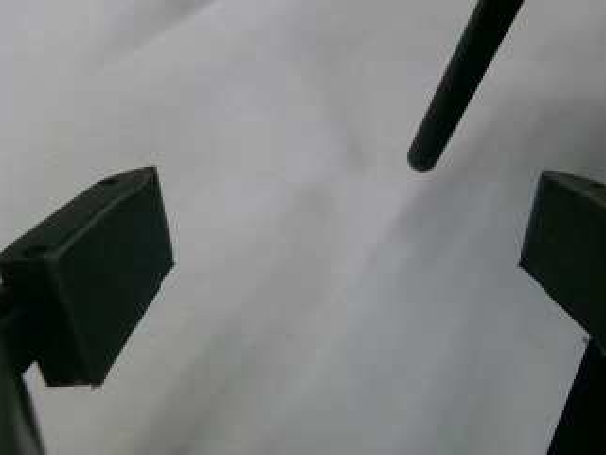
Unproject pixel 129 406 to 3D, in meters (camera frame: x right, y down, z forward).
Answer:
(-0.057, 0.060, 0.139)

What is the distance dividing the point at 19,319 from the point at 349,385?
0.117 m

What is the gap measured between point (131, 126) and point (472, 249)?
16.4 centimetres

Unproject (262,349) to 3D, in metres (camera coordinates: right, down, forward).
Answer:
(-0.015, 0.045, 0.153)

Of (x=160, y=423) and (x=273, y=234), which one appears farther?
(x=273, y=234)

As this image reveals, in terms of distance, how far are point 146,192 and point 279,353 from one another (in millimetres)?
89

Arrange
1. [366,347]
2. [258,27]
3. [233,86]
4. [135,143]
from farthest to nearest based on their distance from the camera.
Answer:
1. [258,27]
2. [233,86]
3. [135,143]
4. [366,347]

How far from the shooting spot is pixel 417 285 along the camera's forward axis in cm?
17.4

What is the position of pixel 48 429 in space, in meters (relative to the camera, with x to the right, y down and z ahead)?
(-0.080, 0.064, 0.132)

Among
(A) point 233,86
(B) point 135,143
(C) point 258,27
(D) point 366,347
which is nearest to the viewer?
(D) point 366,347

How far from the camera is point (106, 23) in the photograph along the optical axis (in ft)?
0.679

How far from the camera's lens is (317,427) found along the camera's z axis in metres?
0.145

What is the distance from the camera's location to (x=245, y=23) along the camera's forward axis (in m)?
0.223

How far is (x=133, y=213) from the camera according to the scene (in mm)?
82

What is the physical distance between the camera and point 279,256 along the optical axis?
0.556 feet

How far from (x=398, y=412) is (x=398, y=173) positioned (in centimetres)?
10.6

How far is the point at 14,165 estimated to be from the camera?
0.168 metres

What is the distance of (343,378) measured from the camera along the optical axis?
154 mm

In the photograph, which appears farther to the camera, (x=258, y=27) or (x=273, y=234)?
(x=258, y=27)

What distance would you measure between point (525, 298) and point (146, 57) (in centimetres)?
21.2

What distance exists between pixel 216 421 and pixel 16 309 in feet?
0.316

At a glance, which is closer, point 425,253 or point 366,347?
point 366,347

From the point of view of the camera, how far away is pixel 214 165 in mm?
183
